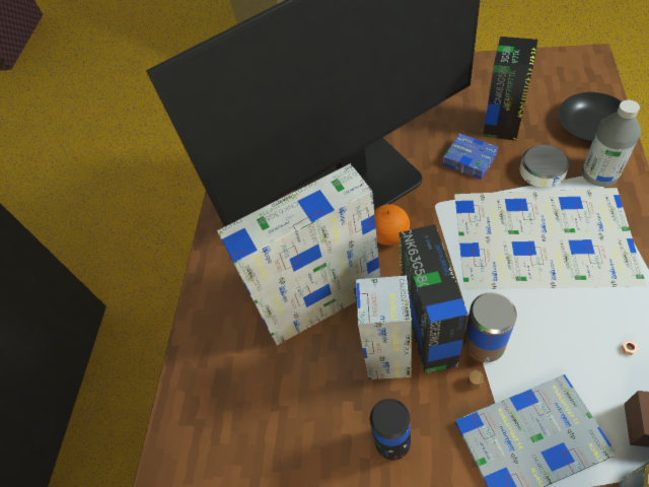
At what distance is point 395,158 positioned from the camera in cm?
111.9

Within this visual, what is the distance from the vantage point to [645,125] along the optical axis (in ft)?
6.15

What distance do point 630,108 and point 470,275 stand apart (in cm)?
38.0

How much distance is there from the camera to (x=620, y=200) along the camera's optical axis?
100.4 cm

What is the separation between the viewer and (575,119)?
1121 millimetres

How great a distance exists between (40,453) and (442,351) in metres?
1.18

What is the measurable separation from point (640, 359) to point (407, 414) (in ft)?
1.32

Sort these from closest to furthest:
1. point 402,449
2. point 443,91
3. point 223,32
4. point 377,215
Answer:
point 223,32 < point 402,449 < point 377,215 < point 443,91

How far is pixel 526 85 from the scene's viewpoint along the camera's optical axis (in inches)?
39.26

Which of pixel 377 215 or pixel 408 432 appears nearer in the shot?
pixel 408 432

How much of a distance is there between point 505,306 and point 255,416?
1.398ft

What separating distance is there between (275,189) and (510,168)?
1.546 feet

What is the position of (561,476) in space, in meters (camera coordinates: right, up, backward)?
(0.329, -0.323, -0.757)

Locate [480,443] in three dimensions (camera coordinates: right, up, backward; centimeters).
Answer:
(22.7, -29.2, -79.4)

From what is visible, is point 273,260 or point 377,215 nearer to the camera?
point 273,260

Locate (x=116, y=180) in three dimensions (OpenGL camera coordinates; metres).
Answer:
(-0.791, 0.241, -2.068)

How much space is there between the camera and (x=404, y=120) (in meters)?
1.04

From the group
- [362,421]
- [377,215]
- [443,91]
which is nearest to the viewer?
[362,421]

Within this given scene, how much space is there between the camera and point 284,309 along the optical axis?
2.826ft

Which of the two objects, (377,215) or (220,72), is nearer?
(220,72)

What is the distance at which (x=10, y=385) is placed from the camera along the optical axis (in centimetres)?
133.2

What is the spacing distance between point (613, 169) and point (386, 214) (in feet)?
1.37

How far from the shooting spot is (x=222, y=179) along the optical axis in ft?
2.89
